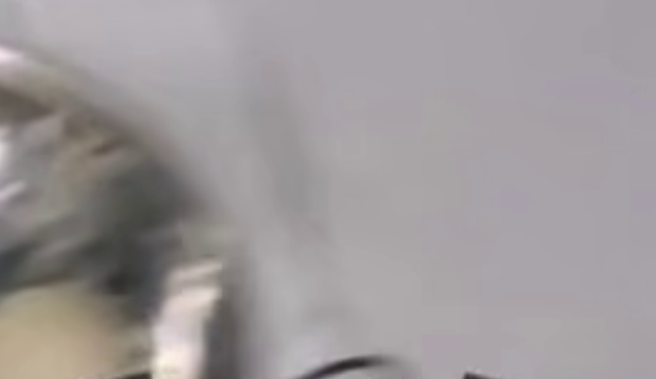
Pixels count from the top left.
How far is pixel [58, 208] from me, looking through this camera? Reply in plain English. Pixel [58, 208] is at a depth of 38.1 cm.
What depth would a depth sensor at the camera report for pixel [130, 175]? Reply in plain English. As far as I can tell, pixel [130, 175] is 37.3 cm from the camera.
Depth of pixel [101, 125] from the viewer? Reply in plain English. In this image, the depth of pixel [101, 125] is roughly 37.9 cm.
What is the depth value of pixel [300, 278]? Reply in plain English. Pixel [300, 278] appears at a camera distance of 63.7 cm.
Has pixel [43, 355] got more than 60 cm of space between it and the camera? Write 1 for yes and 0 for no. 0
Estimate how far from the lens pixel [265, 86] is. Reply in plain English. In this image, the depth of pixel [265, 86] is roughly 74.6 cm.
How far does pixel [517, 297] lie from the point of view of this shot? Reply in plain English. The camera sees pixel [517, 297] at a depth of 45.2 cm.
Pixel [101, 125] is how far from pixel [58, 208]? Reply in plain English. Pixel [58, 208] and pixel [101, 125] sit about 4.4 cm from each other.
